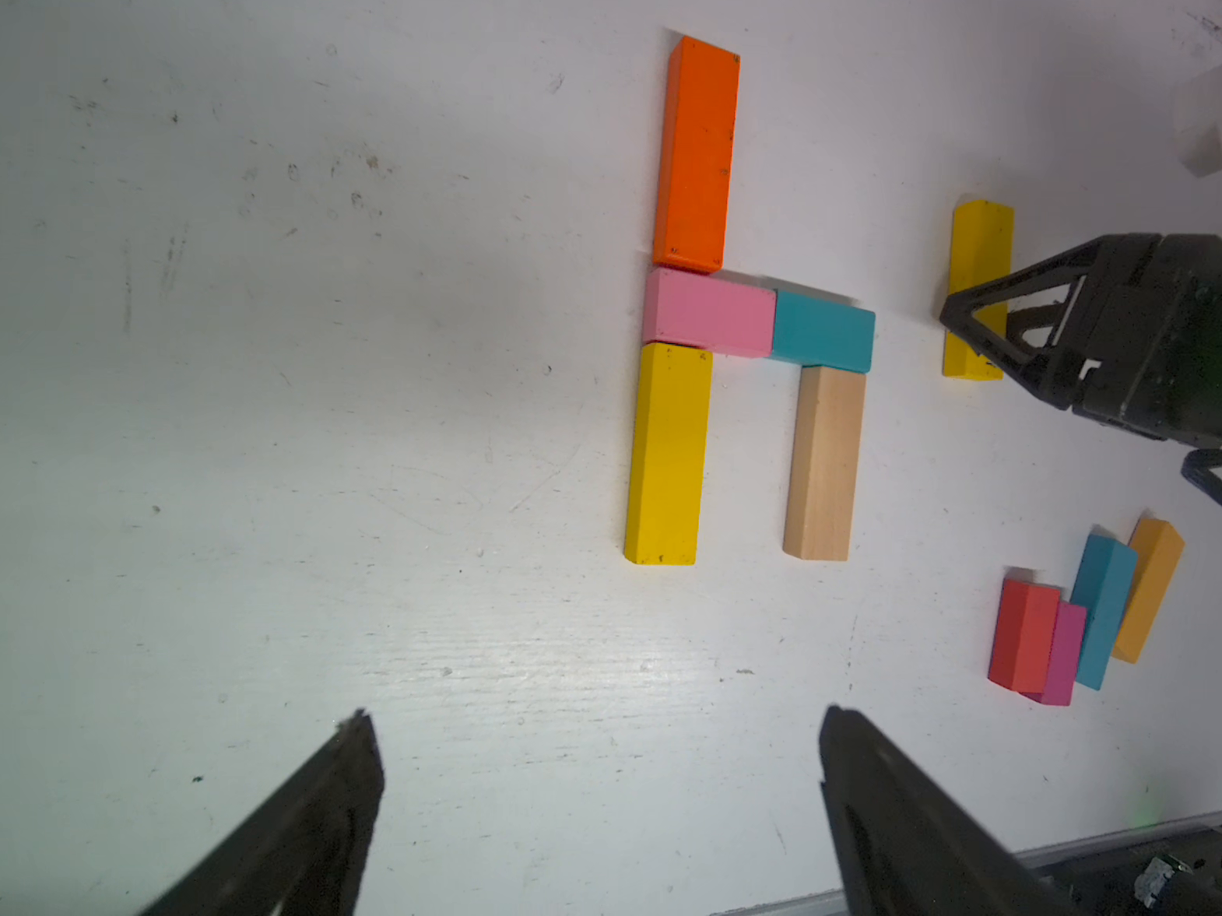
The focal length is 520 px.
* **depth reading for the pink block @ x=708, y=314:** 8.9 inches
* **the yellow block @ x=672, y=366 physical width:** 1.2 inches
* **the orange block @ x=704, y=68 real width:** 1.2 inches
* **d(the teal block @ x=823, y=330, the pink block @ x=708, y=314):** 2.4 inches
